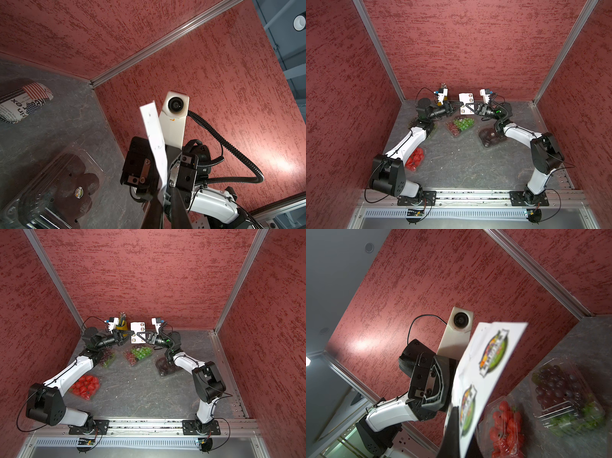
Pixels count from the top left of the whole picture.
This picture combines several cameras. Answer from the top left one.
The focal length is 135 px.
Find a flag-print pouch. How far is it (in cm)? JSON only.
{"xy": [20, 102], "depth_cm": 33.4}
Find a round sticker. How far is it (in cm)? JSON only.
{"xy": [78, 191], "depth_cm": 32.9}
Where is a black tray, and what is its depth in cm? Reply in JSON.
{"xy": [65, 187], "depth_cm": 31.0}
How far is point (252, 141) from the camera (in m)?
0.726
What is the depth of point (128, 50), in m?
0.681
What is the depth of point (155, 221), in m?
0.067
